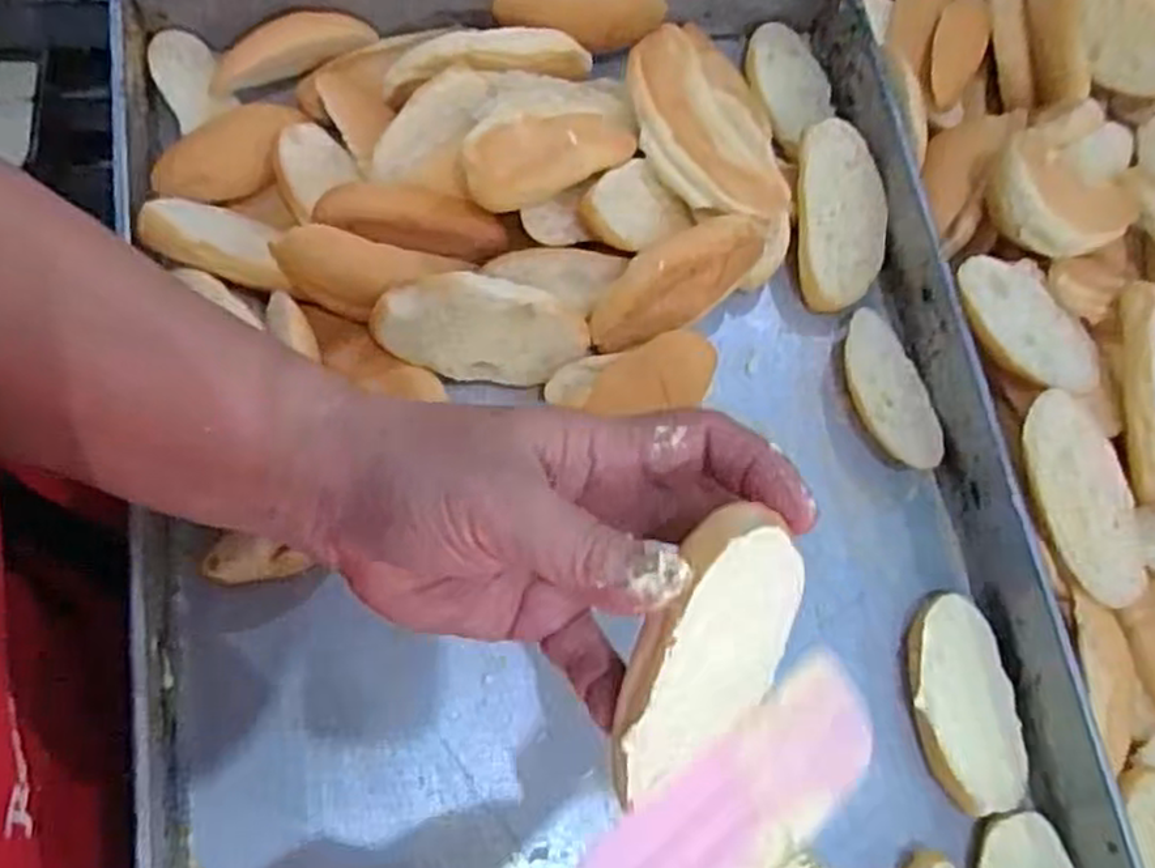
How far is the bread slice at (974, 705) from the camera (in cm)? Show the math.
Edges: (939, 594), (988, 816)
Real span ≈ 9.8 cm
Apparent span = √((988 - 939)² + (816 - 594)²) = 227 px
Focal length ≈ 900 px
Distance = focal length × real span / apparent span = 900 × 9.8 / 227 = 38.9 cm
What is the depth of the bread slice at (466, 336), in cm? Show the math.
Edges: (375, 304), (586, 355)
Real span ≈ 9.3 cm
Apparent span = √((586 - 375)² + (355 - 304)²) = 217 px
Distance = focal length × real span / apparent span = 900 × 9.3 / 217 = 38.6 cm
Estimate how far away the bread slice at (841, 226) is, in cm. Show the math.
Edges: (836, 116), (836, 312)
Real span ≈ 9.7 cm
Apparent span = 312 - 116 = 196 px
Distance = focal length × real span / apparent span = 900 × 9.7 / 196 = 44.5 cm
